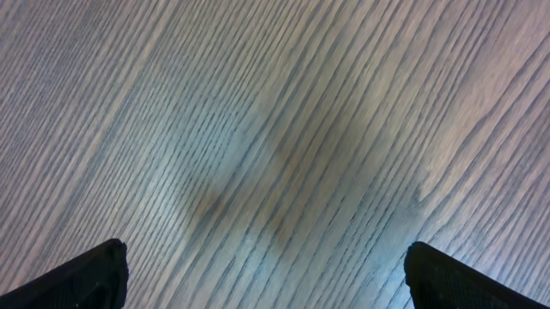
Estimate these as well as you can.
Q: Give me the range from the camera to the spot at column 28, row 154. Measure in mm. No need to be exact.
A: 187 mm
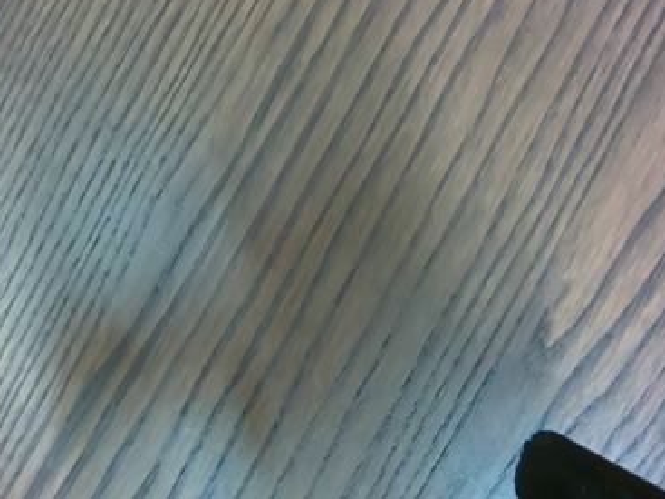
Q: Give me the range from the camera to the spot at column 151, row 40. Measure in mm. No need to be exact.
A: 180 mm
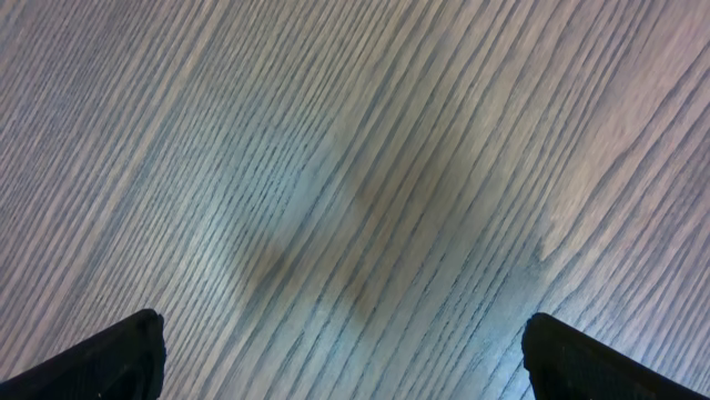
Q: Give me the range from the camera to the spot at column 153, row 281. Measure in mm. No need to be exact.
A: 194 mm
